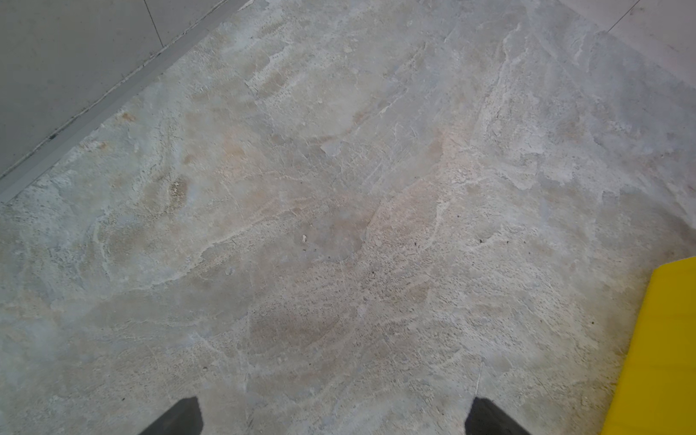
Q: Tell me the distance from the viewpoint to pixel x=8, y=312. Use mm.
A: 152 mm
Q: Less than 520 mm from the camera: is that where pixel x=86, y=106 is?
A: Yes
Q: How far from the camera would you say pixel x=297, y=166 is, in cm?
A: 22.0 cm
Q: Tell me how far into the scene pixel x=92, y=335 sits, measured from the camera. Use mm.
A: 157 mm
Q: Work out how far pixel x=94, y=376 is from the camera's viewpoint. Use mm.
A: 150 mm
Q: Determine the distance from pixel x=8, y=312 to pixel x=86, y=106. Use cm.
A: 14.7 cm
